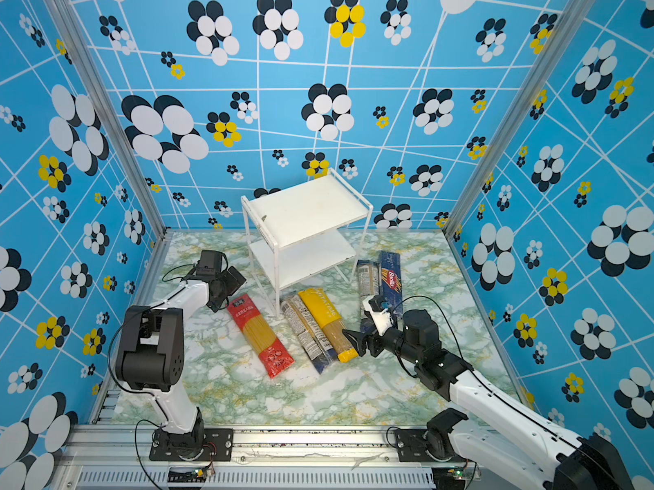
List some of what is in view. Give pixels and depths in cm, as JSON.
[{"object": "clear blue spaghetti bag", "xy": [298, 317], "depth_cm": 94.2}, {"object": "white metal two-tier shelf", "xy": [297, 231], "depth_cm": 76.6}, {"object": "clear dark spaghetti bag", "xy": [368, 272], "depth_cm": 105.5}, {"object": "dark blue spaghetti box", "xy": [387, 260], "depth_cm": 108.3}]
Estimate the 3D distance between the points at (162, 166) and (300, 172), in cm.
47.7
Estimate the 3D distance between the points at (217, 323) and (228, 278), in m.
0.178
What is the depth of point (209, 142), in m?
0.979
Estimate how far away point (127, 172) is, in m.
1.014
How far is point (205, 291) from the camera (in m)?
0.683
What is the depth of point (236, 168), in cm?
105.8
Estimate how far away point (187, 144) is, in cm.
98.2
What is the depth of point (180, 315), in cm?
51.4
